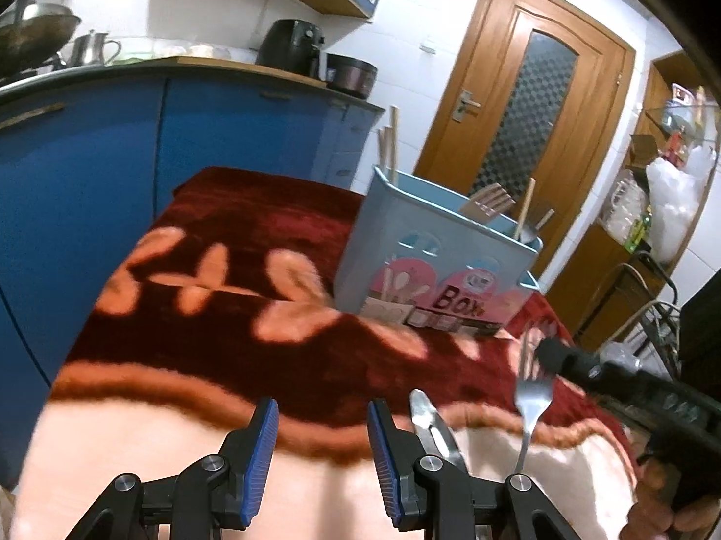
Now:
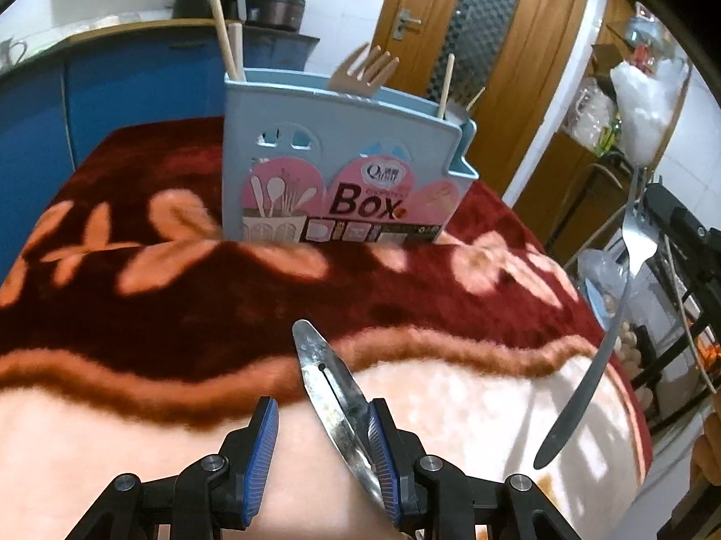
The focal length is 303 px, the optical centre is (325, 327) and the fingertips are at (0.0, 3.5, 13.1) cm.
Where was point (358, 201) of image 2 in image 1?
[454, 300]
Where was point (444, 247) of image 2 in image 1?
[502, 341]
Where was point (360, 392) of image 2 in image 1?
[459, 450]
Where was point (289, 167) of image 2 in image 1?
[417, 267]
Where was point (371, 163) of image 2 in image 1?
[472, 273]
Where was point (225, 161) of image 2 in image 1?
[362, 247]
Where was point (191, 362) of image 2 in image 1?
[331, 411]
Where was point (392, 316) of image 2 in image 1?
[472, 394]
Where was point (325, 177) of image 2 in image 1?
[438, 279]
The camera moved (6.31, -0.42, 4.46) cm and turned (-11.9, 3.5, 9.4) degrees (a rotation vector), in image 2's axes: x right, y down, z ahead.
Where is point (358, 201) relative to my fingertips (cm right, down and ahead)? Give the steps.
In image 1: (454, 300)
Lens distortion: too large to triangulate
Depth ≈ 18.7 cm
Right of the camera ≈ 2.2 cm
Down from the camera ≈ -8.3 cm
From the fingertips = (right, down, depth) − fingertips = (2.2, -8.3, 18.7) − (0.0, 3.5, 13.1) = (2.2, -11.8, 5.6) cm
Between the fingers? no
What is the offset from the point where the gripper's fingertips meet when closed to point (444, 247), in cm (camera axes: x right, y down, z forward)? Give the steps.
In image 1: (502, 341)
Lens distortion: too large to triangulate
Depth ≈ 24.2 cm
Right of the camera ≈ 10.3 cm
Down from the camera ≈ -7.0 cm
From the fingertips = (right, down, depth) − fingertips = (10.3, -7.0, 24.2) − (0.0, 3.5, 13.1) = (10.3, -10.5, 11.1) cm
Between the fingers? no
